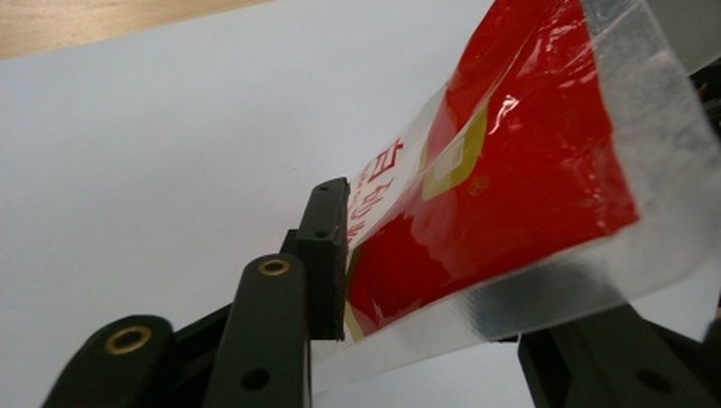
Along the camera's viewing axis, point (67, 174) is 8 inches out.
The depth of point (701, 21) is 11 inches.
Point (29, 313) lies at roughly 7 inches from the camera.
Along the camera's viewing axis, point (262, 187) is 10 inches out.
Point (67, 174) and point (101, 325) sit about 4 inches from each other.
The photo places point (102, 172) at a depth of 9 inches.
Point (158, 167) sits 9 inches from the camera.
